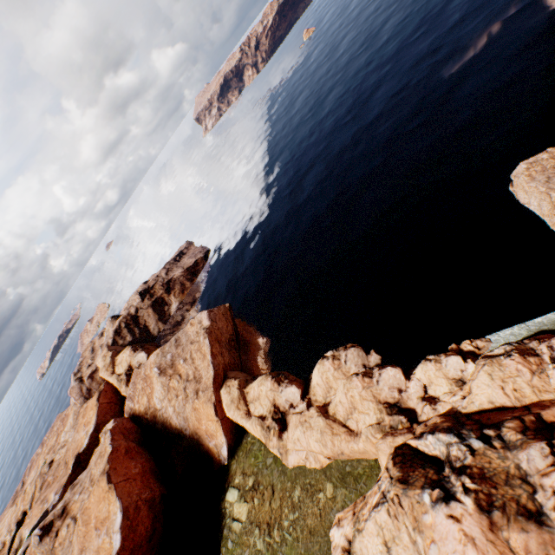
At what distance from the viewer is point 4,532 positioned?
5856 cm

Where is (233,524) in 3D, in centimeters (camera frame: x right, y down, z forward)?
(-459, 2587, 2909)

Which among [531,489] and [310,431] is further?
[310,431]

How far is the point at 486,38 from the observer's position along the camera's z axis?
4153 cm

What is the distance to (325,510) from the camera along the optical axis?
23656mm

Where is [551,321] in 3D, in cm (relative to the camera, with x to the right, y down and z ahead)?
(2114, 338, 2144)

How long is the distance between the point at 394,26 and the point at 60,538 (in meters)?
115

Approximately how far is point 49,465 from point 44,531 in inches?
954

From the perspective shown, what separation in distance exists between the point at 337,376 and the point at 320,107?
2771 inches

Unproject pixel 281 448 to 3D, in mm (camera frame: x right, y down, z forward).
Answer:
(416, 18255, 29578)

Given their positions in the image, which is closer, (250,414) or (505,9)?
(250,414)

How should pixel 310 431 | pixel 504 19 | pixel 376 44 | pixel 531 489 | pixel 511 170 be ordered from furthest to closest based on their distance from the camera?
pixel 376 44 → pixel 504 19 → pixel 511 170 → pixel 310 431 → pixel 531 489

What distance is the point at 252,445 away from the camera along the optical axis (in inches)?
1353

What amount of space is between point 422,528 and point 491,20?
6489cm

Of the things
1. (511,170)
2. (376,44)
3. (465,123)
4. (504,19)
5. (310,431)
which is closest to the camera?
(310,431)

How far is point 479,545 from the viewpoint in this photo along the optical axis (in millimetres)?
12500

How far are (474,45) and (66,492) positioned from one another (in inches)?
3830

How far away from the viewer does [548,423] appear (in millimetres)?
15375

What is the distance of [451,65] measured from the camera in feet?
145

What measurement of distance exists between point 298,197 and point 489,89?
3312 centimetres

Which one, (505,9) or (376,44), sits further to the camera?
(376,44)

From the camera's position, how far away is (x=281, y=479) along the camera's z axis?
28.6 metres

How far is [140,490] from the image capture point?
1363 inches
